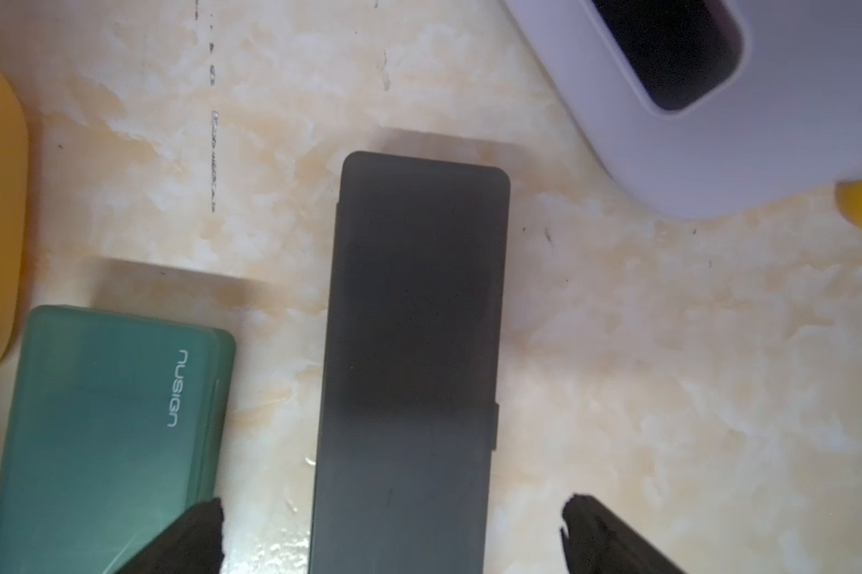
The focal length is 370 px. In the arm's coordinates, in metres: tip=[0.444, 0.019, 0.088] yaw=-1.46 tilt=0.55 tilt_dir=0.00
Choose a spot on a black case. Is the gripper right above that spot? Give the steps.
Black case: pixel (406, 443)
Where the gripper would land: (382, 471)
Error right in the picture: about 0.009 m
Error up in the picture: about 0.010 m
Picture right, in the arm's axes = (cos(yaw), sin(yaw)) = (cos(-1.46), sin(-1.46)) = (0.111, -0.994)
Picture up, in the arm's axes = (-sin(yaw), cos(yaw)) = (0.994, 0.111)
Move = error right * picture right + error up * picture up = 0.009 * (0.111, -0.994) + 0.010 * (0.994, 0.111) = (0.011, -0.008) m
Target = tip + move = (0.444, 0.019) + (0.011, -0.008) = (0.455, 0.011) m
Distance to move = sqrt(0.011^2 + (-0.008)^2) = 0.014 m
Lined up (within 0.02 m)? 0.014 < 0.02, so yes
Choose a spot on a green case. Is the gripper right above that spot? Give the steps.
Green case: pixel (122, 382)
Where the gripper would land: (382, 471)
Error right in the picture: about -0.099 m
Error up in the picture: about 0.032 m
Picture right, in the arm's axes = (cos(yaw), sin(yaw)) = (cos(-1.46), sin(-1.46)) = (0.111, -0.994)
Picture up, in the arm's axes = (-sin(yaw), cos(yaw)) = (0.994, 0.111)
Move = error right * picture right + error up * picture up = -0.099 * (0.111, -0.994) + 0.032 * (0.994, 0.111) = (0.021, 0.102) m
Target = tip + move = (0.444, 0.019) + (0.021, 0.102) = (0.465, 0.121) m
Distance to move = sqrt(0.021^2 + 0.102^2) = 0.104 m
Lined up (within 0.02 m)? 0.104 >= 0.02, so no
